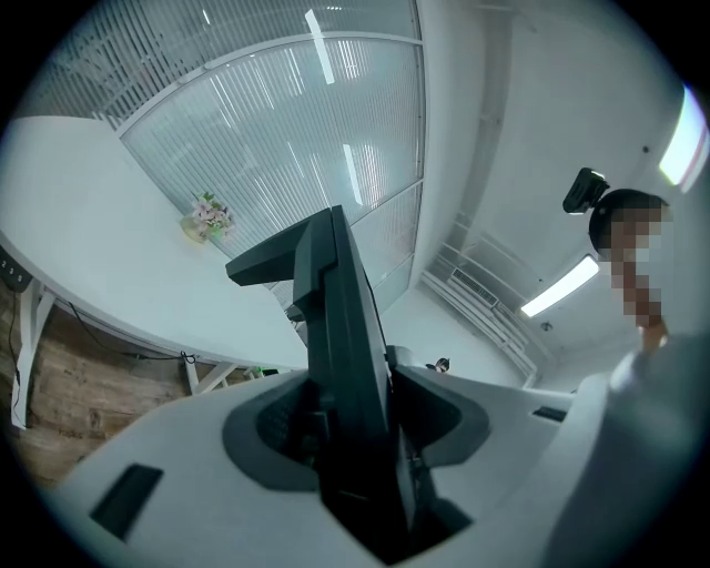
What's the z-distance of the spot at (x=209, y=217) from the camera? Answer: 41.9 cm
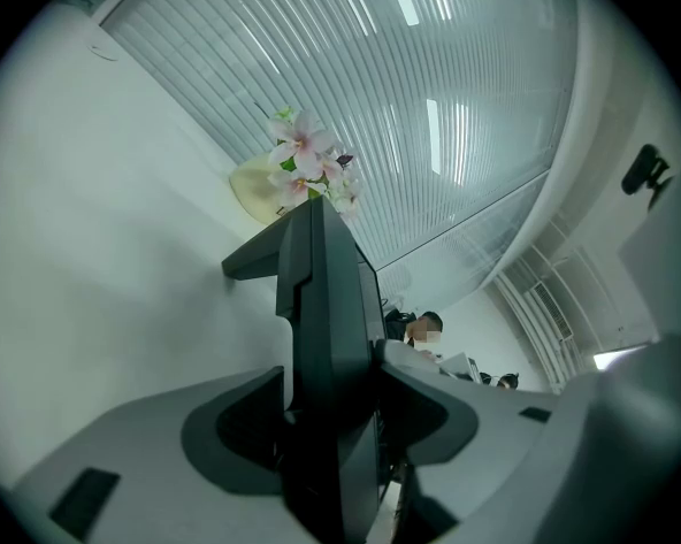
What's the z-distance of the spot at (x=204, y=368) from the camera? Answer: 7.4 cm
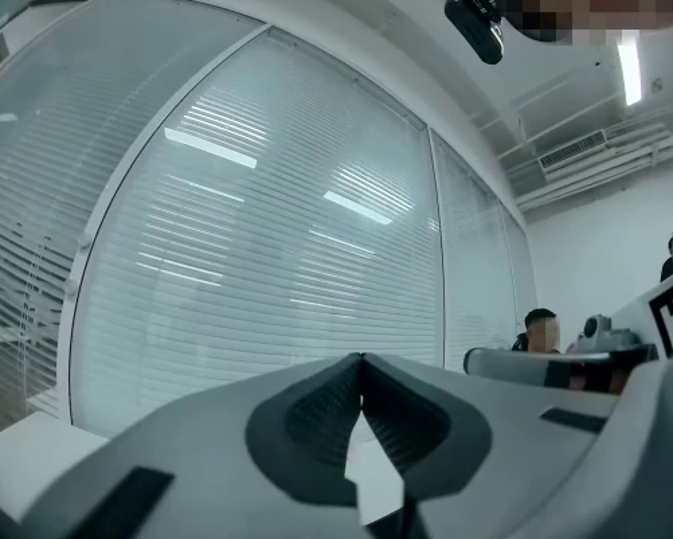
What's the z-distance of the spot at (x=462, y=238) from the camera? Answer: 95.3 cm
